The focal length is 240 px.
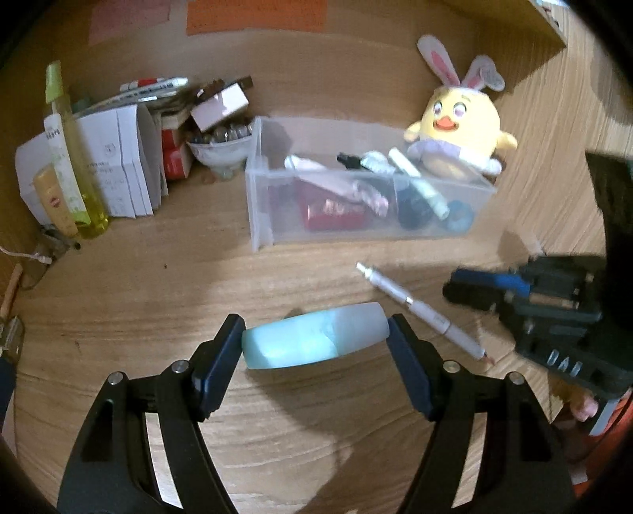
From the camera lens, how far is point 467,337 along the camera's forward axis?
15.8 centimetres

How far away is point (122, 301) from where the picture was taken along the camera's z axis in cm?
15.6

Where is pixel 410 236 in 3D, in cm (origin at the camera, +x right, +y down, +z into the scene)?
(10.0, -2.0, 24.5)

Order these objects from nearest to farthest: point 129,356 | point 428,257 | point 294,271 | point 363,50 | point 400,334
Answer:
point 400,334 → point 129,356 → point 294,271 → point 428,257 → point 363,50

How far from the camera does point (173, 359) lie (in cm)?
13.4

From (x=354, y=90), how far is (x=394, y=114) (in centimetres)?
9.5

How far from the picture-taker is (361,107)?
366mm

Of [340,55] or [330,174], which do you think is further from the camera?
[340,55]

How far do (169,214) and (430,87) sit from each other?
19.41 inches

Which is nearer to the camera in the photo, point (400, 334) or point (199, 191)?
point (400, 334)

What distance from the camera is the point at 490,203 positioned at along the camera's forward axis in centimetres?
34.8

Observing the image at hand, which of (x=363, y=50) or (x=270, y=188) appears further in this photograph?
(x=363, y=50)

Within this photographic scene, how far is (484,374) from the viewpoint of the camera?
141mm

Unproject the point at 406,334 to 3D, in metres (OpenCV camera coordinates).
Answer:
(0.039, 0.034, 0.096)

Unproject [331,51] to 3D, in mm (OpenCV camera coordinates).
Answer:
(25, -322, 281)

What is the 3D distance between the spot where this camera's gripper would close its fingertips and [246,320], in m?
0.061

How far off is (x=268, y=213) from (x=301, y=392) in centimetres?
13.4

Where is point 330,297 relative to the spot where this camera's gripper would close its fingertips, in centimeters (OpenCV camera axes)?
(1.1, -0.2, 5.6)

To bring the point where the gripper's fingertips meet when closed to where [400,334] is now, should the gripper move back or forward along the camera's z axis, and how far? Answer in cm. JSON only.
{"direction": "back", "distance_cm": 3.2}

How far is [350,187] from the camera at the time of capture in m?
0.184

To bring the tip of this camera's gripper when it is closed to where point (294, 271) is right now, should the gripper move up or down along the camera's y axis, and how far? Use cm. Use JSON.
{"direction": "up", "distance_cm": 2.2}

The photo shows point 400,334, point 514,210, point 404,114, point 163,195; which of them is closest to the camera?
point 400,334

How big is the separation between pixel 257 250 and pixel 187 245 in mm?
71

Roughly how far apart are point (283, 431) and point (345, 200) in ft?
0.570

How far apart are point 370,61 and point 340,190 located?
12.13 inches

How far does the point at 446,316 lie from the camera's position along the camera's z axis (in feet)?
0.589

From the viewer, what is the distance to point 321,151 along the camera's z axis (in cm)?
31.3
